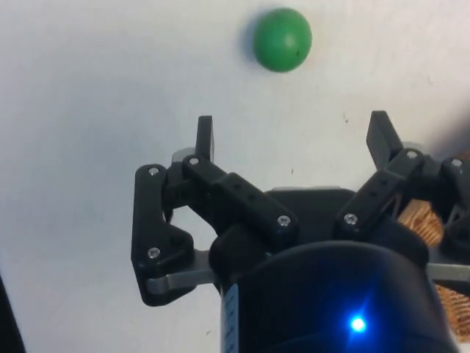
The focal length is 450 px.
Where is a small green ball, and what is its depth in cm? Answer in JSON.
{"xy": [281, 39], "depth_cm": 31.2}
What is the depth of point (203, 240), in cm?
46.7
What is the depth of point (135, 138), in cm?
39.7
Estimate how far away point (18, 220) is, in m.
0.447
